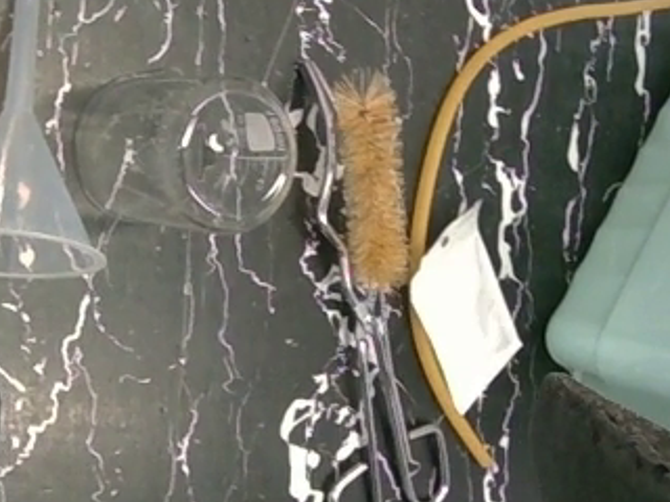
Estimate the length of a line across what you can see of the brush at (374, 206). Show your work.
Physical size ~ 9.5 cm
Opposite edges: (363, 74), (382, 291)
Size in pixels = sqrt((382 - 363)**2 + (291 - 74)**2) = 218 px
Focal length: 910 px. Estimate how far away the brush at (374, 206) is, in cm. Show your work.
Depth = focal length * physical size / size in pixels = 910 * 9.5 / 218 = 39.7 cm
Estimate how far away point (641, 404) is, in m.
0.460
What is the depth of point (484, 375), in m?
0.474
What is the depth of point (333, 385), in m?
0.423
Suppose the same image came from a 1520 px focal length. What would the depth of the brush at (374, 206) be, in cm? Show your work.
Depth = focal length * physical size / size in pixels = 1520 * 9.5 / 218 = 66.2 cm
